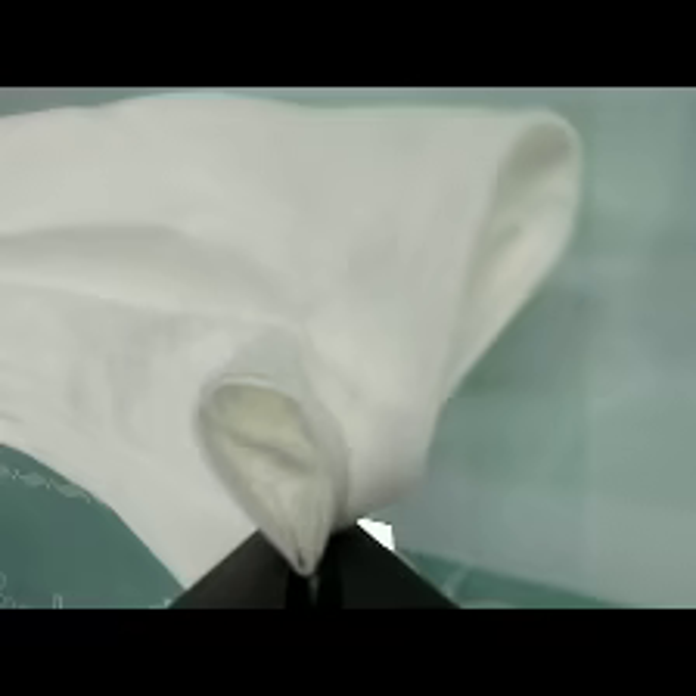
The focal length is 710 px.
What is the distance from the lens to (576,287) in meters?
0.210

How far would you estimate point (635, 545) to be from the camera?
23.3cm

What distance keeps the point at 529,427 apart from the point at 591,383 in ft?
0.088

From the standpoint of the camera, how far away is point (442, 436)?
260 mm

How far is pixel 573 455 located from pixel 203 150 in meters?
0.159

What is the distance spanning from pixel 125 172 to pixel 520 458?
0.564 feet

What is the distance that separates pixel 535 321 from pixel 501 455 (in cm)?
5.2

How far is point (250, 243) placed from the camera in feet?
0.769

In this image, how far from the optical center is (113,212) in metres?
0.258

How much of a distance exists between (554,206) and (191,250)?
118 millimetres

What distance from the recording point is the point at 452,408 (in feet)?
0.829

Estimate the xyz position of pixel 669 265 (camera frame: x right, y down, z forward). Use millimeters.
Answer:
(100, -33, 194)

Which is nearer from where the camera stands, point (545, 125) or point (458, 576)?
point (545, 125)

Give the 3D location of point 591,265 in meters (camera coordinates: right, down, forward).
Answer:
(0.084, -0.035, 0.206)

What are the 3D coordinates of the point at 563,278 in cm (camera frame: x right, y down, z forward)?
(7.7, -3.2, 21.0)

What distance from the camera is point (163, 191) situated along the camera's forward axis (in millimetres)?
247

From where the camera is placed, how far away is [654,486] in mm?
222

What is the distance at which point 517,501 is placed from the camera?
252mm

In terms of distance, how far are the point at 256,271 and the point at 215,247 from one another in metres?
0.017
